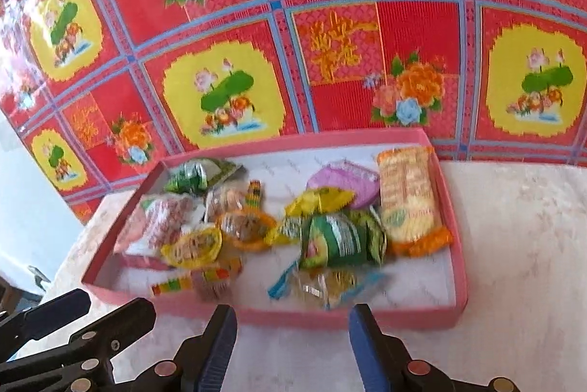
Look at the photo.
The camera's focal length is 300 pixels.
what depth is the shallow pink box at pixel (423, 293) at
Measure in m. 0.168 metres
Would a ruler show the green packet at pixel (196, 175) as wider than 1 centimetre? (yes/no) yes
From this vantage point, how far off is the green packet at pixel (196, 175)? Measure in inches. 10.4 inches
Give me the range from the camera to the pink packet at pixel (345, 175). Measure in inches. 9.0 inches
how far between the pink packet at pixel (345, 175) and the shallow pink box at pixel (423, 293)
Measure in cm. 11.0 centimetres
